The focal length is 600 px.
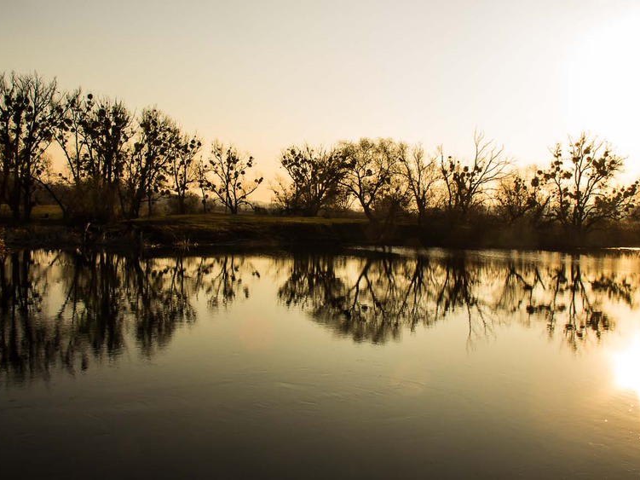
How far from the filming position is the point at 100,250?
123 feet

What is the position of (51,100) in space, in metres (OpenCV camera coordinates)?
(-21.88, -11.40, 48.08)

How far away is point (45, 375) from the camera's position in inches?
384

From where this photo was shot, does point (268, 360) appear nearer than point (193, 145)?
Yes

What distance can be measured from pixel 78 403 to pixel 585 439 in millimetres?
6977

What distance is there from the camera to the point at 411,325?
52.9ft

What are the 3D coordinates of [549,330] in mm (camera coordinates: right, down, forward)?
(6039, 2388, 16362)

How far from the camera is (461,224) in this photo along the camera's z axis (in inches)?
2347

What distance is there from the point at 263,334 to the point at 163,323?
2648 mm

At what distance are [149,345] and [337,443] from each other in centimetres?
595

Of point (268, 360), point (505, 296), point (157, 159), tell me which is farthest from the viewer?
point (157, 159)

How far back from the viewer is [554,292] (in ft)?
79.7

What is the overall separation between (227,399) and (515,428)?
4117 millimetres

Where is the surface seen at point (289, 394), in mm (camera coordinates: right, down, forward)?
(-484, 2419, 9464)

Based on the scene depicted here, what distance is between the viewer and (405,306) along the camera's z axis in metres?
19.3

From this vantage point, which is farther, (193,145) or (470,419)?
(193,145)

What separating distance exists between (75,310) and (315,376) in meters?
8.23

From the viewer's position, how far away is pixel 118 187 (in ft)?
168

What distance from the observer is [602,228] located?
6305 centimetres

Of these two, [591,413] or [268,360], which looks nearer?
[591,413]

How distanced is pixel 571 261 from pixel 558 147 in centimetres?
2418

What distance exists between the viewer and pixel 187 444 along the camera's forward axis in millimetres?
7256

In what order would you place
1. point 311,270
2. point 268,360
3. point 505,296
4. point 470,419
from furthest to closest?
point 311,270, point 505,296, point 268,360, point 470,419
